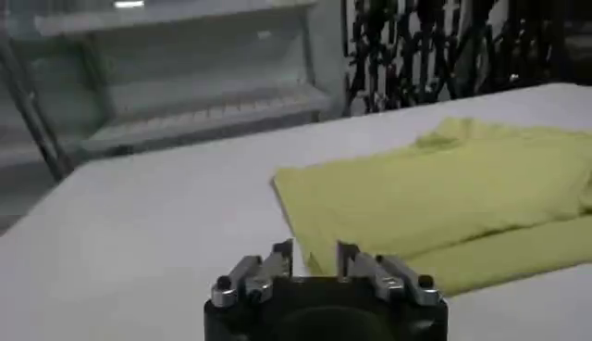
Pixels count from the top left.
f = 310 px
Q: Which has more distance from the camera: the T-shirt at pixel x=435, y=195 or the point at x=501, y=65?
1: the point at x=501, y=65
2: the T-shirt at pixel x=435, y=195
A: 1
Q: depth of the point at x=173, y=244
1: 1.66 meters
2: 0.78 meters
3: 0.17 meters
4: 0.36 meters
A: 4
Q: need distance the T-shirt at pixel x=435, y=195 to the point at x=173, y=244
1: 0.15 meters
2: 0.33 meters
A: 2
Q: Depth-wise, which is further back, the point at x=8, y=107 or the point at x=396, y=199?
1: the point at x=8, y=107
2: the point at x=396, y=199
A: 1
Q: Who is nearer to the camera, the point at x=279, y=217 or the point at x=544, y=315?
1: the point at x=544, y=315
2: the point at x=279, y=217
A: 1
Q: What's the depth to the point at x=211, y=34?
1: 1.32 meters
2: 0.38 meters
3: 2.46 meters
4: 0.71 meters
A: 1
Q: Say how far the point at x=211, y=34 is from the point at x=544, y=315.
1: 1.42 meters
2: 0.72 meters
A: 1
